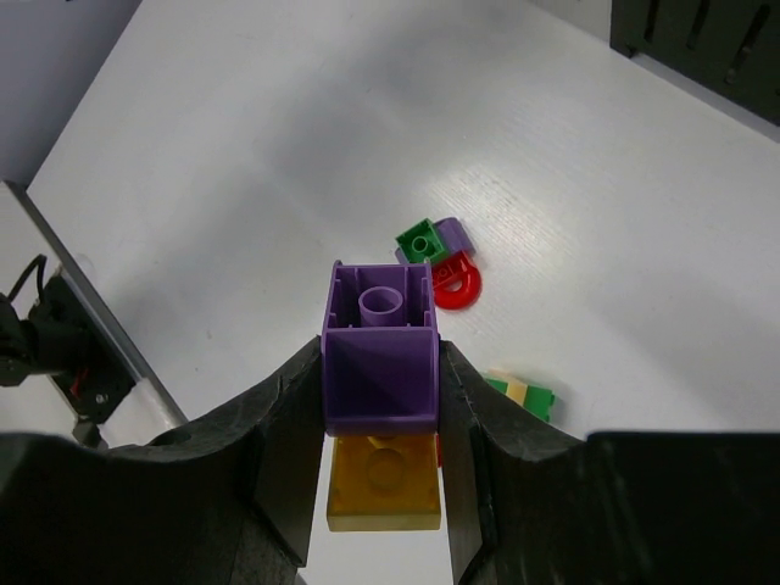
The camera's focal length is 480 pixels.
[request] Making a collage where they overlap and the real depth order is kept, which of the green brick located at <421, 244> or the purple brick located at <380, 335> goes in front?
[reply] The purple brick
[request] After exchanging the positions of the green brick located at <421, 244> and the yellow brick located at <383, 475>, would the camera see the yellow brick located at <383, 475> as the more distant of the two?
[reply] Yes
